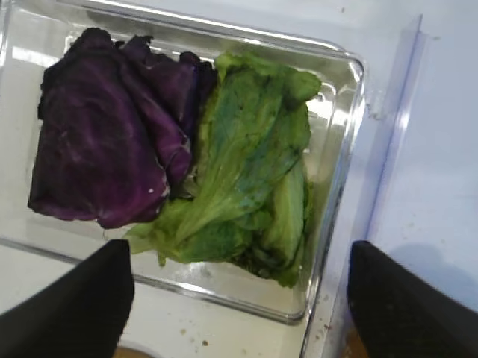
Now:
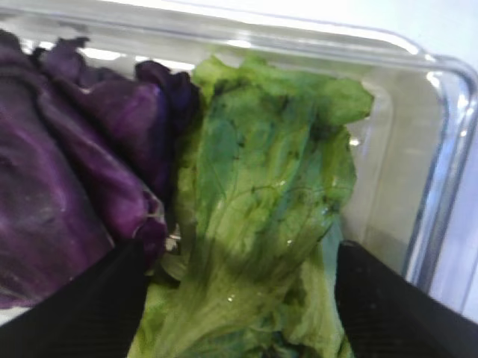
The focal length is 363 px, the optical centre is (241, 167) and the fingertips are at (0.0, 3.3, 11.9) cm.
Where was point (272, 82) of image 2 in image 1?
[261, 67]
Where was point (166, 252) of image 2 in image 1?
[187, 177]
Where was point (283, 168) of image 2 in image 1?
[265, 122]
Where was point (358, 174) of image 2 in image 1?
[312, 133]
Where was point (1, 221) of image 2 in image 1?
[92, 141]
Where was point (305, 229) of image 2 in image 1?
[277, 163]
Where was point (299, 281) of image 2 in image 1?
[271, 202]
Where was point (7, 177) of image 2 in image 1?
[98, 115]
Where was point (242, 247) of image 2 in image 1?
[237, 168]
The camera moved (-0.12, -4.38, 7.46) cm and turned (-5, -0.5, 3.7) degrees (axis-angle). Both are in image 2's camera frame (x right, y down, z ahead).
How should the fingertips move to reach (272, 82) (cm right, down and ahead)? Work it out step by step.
Match in image 1: (261, 67)
Lens distortion: small
With the camera's turn undone = (261, 67) rotated by (5, 0.5, -3.7) degrees = (257, 31)
Disparity in y = 31 - 82 = -51 px
Pixels from centre = 31 - 167 = -136 px
Depth = (focal length · move down - pixels from centre · move ahead) / disparity = (363 · (-4.38) - (-136) · 7.46) / (-51) = (-1589.94 - (-1014.56)) / (-51) = -575.38 / (-51) = 11.3 cm
Right of the camera = (x - centre x) · depth / focal length = (272 - 241) · 11.3 / 363 = 1.0 cm
Down from the camera = (y - centre y) · depth / focal length = (82 - 167) · 11.3 / 363 = -2.6 cm
From the fingertips = (right, down, depth) - fingertips = (1.0, -2.6, 11.3) - (0.0, 3.3, 11.9) = (1.0, -5.9, -0.6) cm
If I closed now, would that point be between the fingertips? no
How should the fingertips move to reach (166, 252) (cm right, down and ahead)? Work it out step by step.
Match in image 1: (187, 177)
Lens distortion: small
With the camera's turn undone = (187, 177) rotated by (5, 0.5, -3.7) degrees = (190, 149)
Disparity in y = 149 - 252 = -103 px
Pixels from centre = 149 - 167 = -18 px
Depth = (focal length · move down - pixels from centre · move ahead) / disparity = (363 · (-4.38) - (-18) · 7.46) / (-103) = (-1589.94 - (-134.28)) / (-103) = -1455.66 / (-103) = 14.1 cm
Right of the camera = (x - centre x) · depth / focal length = (166 - 241) · 14.1 / 363 = -2.9 cm
Down from the camera = (y - centre y) · depth / focal length = (252 - 167) · 14.1 / 363 = 3.3 cm
From the fingertips = (right, down, depth) - fingertips = (-2.9, 3.3, 14.1) - (0.0, 3.3, 11.9) = (-2.9, 0.0, 2.2) cm
If I closed now, would that point be between the fingertips? no
